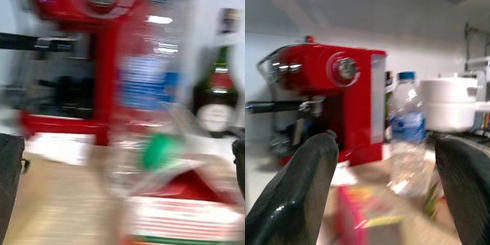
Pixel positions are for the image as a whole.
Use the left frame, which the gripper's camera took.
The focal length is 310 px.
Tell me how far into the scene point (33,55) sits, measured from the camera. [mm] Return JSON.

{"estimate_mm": 471}

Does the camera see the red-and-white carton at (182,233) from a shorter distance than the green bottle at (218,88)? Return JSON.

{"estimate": true}

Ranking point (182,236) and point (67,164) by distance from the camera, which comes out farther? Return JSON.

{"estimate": "point (67,164)"}

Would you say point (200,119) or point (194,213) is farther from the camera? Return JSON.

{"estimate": "point (200,119)"}

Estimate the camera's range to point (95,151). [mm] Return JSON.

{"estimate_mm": 463}

